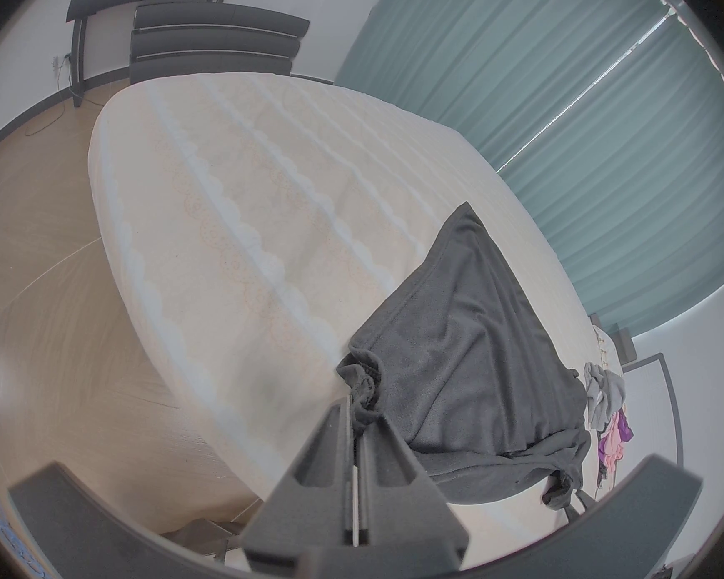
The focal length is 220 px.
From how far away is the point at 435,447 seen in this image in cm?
12.4

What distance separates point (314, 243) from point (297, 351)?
0.083 m

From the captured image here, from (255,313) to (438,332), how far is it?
0.136 metres

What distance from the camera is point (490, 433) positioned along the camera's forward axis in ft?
0.493

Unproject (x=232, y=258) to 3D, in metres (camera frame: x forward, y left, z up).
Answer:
(0.126, 0.083, 0.020)

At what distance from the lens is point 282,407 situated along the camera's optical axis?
10.7 centimetres

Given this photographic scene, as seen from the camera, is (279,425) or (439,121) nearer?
(279,425)

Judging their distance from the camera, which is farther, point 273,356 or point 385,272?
point 385,272

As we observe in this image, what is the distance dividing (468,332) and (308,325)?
0.464ft

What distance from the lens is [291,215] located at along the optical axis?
0.162m

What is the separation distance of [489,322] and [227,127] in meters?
0.345

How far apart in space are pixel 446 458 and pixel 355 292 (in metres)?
0.141

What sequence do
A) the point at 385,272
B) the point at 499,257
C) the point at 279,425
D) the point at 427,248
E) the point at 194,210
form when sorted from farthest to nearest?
1. the point at 499,257
2. the point at 427,248
3. the point at 385,272
4. the point at 194,210
5. the point at 279,425

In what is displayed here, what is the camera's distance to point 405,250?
21.3 centimetres

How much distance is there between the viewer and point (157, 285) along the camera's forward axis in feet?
0.323

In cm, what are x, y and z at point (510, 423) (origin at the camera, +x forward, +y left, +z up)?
(16.6, -14.8, -13.2)

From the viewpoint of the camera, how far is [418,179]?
12.40 inches

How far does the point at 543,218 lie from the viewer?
3.891ft

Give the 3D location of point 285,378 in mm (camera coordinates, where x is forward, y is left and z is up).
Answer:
(114, 44, -51)

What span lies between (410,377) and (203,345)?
5.09 inches

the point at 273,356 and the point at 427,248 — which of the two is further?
the point at 427,248

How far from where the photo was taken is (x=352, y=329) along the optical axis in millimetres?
148

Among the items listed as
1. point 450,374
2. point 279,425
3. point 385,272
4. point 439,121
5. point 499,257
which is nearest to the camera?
point 279,425
